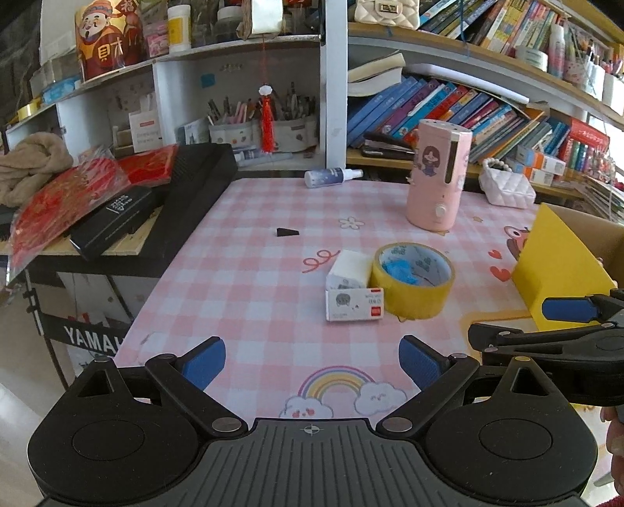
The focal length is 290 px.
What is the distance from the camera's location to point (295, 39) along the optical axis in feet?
1.528

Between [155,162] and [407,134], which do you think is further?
[407,134]

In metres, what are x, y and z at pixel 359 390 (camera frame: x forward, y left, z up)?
(0.231, -0.039, -0.103)

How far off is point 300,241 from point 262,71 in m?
0.613

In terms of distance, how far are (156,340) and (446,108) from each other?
2.297 feet

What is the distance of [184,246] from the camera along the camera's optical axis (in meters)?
0.397

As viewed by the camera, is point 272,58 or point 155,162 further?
point 272,58

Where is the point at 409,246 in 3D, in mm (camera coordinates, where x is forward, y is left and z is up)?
(326, -112, 27)

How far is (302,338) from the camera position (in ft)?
0.903

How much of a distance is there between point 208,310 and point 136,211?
24.0cm

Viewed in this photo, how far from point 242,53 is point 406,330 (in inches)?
33.07

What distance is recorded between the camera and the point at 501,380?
0.070 metres

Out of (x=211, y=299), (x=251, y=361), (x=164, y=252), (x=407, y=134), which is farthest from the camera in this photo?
(x=407, y=134)

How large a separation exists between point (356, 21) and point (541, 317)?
0.577 m

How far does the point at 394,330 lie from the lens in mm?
281

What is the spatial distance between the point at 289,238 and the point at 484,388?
0.354 meters

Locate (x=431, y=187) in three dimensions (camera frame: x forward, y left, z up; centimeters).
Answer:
(38.9, -17.2, 11.9)

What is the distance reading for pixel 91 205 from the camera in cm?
43.0

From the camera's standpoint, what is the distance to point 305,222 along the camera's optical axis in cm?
44.3

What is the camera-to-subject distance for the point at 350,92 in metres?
0.509

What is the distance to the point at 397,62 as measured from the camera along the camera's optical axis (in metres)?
0.480

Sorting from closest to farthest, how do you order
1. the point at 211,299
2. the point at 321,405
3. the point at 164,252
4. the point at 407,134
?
the point at 321,405 < the point at 211,299 < the point at 164,252 < the point at 407,134

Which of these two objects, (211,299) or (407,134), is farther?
(407,134)
